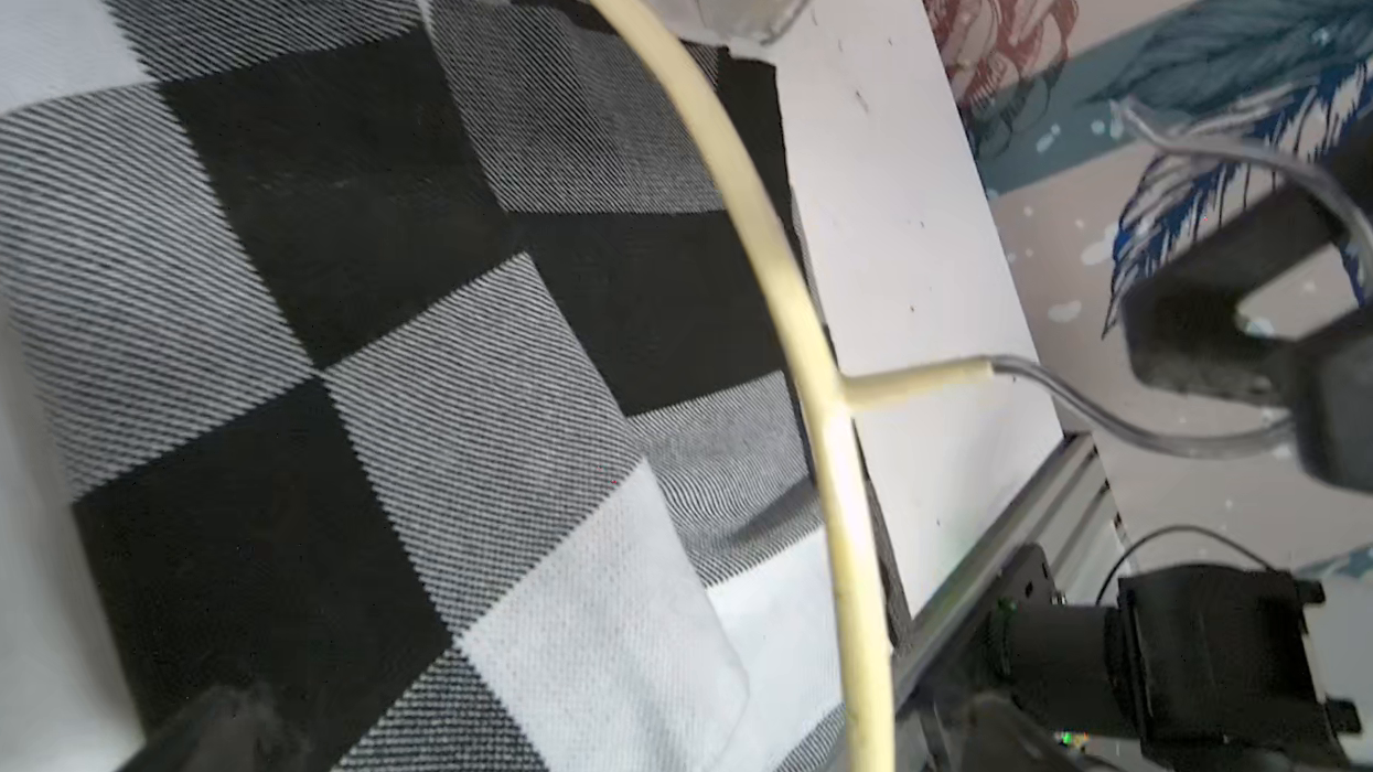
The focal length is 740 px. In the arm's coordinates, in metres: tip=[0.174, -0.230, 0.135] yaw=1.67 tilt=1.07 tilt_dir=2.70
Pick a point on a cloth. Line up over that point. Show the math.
Cloth: pixel (372, 274)
Going straight down, the gripper lands at: (294, 686)
Gap right in the image ≈ 0.004 m
Gap up in the image ≈ 0.095 m
Image right, in the arm's axes = (cos(yaw), sin(yaw)) = (cos(1.67), sin(1.67)) = (-0.099, 0.995)
Image up, in the arm's axes = (-sin(yaw), cos(yaw)) = (-0.995, -0.099)
Move = gap right * image right + gap up * image up = 0.004 * (-0.099, 0.995) + 0.095 * (-0.995, -0.099) = (-0.095, -0.005) m
Target = tip + move = (0.174, -0.230) + (-0.095, -0.005) = (0.079, -0.235) m
Length of the move = sqrt((-0.095)^2 + (-0.005)^2) = 0.095 m
Lined up before the move (within 0.02 m)? 0.095 >= 0.02, so no
